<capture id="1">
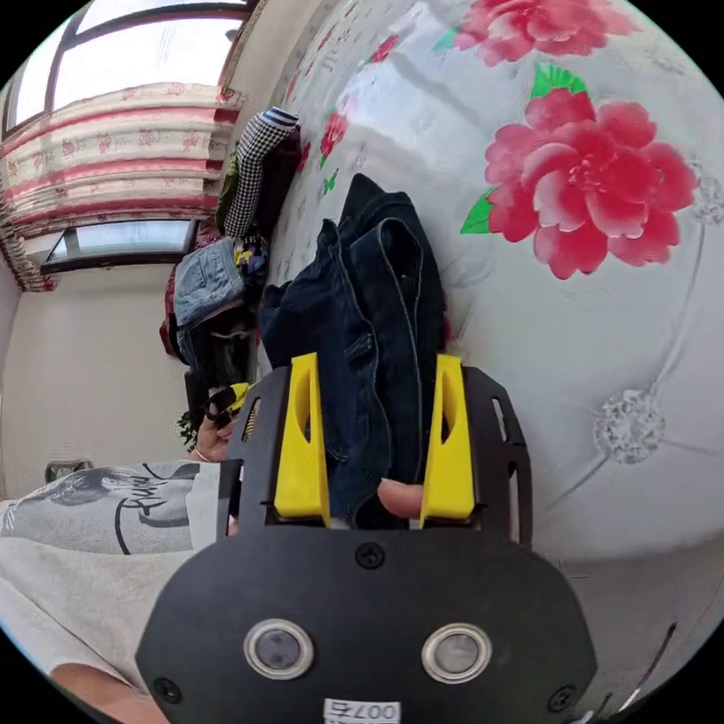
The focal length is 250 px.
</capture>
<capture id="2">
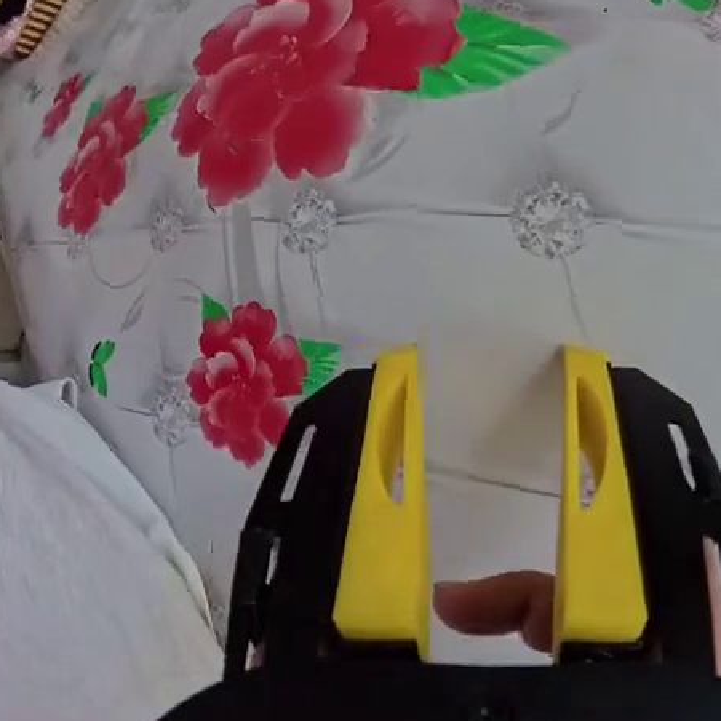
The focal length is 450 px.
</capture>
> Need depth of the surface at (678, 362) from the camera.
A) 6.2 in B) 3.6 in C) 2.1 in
A)
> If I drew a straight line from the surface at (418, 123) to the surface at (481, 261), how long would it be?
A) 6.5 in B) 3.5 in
B)
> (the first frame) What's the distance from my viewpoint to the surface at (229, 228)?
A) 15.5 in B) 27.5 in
B)
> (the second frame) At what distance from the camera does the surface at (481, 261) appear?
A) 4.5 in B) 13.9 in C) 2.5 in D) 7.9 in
D)
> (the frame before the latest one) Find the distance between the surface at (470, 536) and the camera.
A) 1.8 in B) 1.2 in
A)
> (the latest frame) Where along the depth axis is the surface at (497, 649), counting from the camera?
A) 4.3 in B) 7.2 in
B)
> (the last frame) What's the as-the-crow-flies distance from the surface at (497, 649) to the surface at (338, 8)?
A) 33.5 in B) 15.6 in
B)
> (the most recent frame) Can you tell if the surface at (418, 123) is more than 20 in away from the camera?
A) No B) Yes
A)
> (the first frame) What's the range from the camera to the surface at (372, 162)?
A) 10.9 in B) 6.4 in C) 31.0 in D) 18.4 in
A)
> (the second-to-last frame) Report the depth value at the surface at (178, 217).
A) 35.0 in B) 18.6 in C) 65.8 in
C)
